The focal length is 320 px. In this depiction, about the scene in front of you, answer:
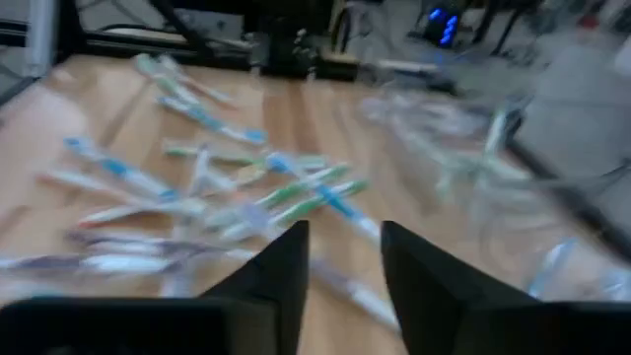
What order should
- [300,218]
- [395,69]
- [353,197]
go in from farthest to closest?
[395,69]
[353,197]
[300,218]

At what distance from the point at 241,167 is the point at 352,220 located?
14.9 cm

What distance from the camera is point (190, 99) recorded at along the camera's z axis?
0.485 meters

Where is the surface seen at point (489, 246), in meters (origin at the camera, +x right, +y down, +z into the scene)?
(0.190, 0.074, 0.348)

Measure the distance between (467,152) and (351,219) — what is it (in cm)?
29.0

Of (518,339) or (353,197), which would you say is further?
(353,197)

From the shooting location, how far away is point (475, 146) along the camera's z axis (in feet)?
1.734

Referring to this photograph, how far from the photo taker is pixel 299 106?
0.534 meters

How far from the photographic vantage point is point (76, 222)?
0.924ft

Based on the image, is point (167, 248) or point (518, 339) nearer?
point (518, 339)

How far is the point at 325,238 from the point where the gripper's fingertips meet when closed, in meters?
0.211

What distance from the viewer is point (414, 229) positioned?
0.349 m

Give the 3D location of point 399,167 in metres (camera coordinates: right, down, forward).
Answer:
(0.116, -0.016, 0.441)

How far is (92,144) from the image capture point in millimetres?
370

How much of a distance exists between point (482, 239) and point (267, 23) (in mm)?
493

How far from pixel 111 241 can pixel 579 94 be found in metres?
5.162

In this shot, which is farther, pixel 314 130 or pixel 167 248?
pixel 314 130

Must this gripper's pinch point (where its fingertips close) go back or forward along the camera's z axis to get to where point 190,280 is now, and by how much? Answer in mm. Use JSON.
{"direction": "forward", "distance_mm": 144}

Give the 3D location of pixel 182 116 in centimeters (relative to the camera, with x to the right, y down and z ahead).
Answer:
(-18.6, -8.7, 45.0)

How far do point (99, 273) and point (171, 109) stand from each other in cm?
27.7

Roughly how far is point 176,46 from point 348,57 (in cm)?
34.2

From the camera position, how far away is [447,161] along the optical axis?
1.422ft

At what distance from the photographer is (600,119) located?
10.648ft

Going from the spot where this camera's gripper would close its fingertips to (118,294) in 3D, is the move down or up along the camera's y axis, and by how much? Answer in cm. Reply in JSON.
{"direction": "down", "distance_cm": 6.8}

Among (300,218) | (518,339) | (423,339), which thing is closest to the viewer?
(518,339)

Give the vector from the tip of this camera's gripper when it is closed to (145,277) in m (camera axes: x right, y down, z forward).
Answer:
(-0.145, 0.060, 0.143)

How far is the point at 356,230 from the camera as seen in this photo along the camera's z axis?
1.079ft
